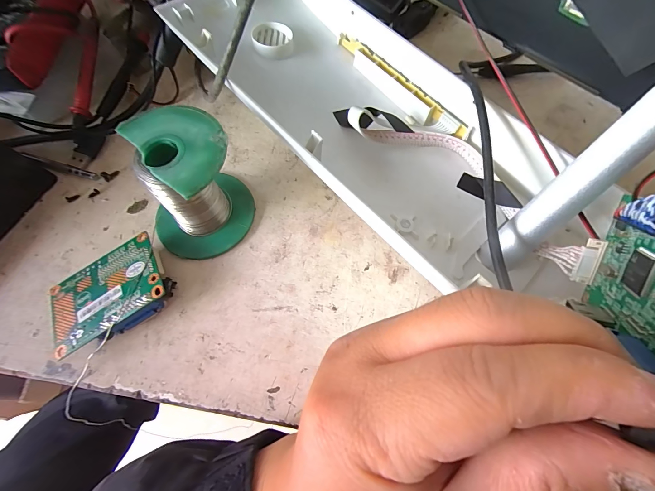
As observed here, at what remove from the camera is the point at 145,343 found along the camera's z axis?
0.186 m

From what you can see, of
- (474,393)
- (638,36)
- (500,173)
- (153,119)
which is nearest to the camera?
(474,393)

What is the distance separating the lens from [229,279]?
0.666 ft

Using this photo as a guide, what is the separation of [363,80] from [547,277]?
180mm

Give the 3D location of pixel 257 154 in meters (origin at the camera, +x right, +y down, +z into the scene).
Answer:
(-0.055, -0.073, 0.245)

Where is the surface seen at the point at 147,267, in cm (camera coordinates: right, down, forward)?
(-11.0, 1.3, 18.8)

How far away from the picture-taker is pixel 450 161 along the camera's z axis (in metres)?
0.211

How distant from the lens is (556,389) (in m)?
0.067

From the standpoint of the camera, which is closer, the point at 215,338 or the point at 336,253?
the point at 215,338

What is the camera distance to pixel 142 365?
0.181m

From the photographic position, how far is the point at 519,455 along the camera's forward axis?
0.080 meters

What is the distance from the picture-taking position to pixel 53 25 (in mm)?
214

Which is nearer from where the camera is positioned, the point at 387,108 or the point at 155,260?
the point at 155,260

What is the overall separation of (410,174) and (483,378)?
0.516 feet

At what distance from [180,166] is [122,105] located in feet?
0.550

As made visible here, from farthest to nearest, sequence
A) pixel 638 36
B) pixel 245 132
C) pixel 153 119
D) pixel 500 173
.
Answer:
pixel 245 132 → pixel 500 173 → pixel 153 119 → pixel 638 36

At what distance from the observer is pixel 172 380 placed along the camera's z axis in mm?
177

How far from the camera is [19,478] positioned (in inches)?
12.24

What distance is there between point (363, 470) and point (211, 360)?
5.27 inches

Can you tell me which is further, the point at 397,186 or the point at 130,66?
the point at 130,66

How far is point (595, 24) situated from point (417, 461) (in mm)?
178

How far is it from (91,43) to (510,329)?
33.9 centimetres

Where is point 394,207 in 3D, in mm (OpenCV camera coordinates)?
(41, -24, 190)
